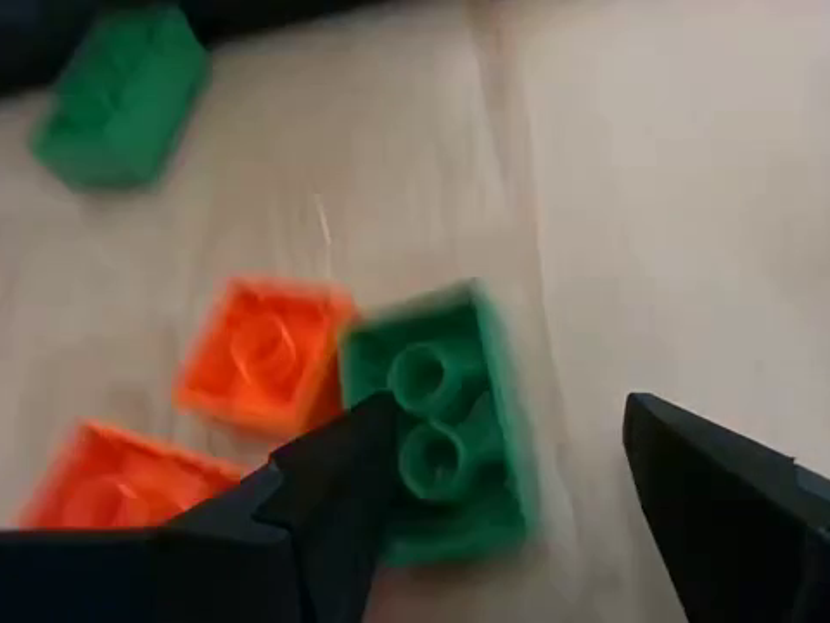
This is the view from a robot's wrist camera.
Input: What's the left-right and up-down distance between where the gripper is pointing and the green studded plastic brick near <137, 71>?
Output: left 4.7 inches, up 2.6 inches
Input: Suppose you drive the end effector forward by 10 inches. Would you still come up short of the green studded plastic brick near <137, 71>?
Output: no
